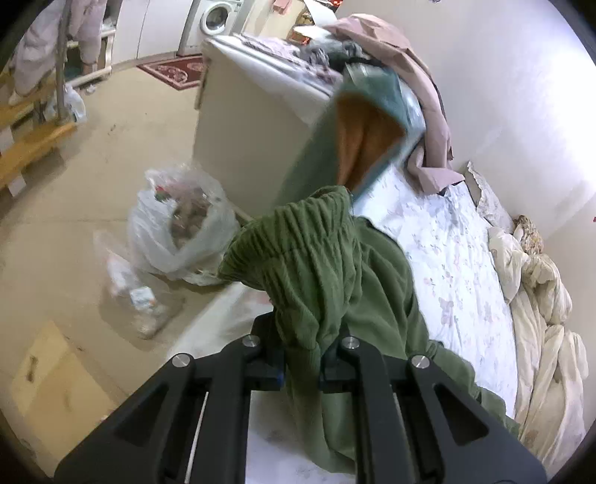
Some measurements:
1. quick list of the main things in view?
Green garment, black gripper, plastic bags, bedding, washing machine, rug, other clothes
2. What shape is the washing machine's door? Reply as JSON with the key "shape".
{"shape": "round"}
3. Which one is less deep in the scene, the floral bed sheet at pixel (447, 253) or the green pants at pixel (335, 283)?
The green pants
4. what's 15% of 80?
15% of 80 is 12.
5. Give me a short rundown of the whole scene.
A black two-jaw gripper is at a green garment lying over white patterned bedding. Plastic bags sit on the tan floor to the left, and more fabric is piled along the wall on the right. A front-loading washing machine and a red rug are in the background.
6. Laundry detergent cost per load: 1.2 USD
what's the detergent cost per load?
1.2 USD
